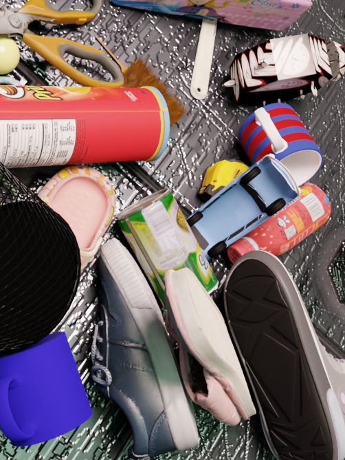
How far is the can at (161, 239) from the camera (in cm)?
68.1
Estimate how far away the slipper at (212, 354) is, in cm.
62.2
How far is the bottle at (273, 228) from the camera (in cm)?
75.4
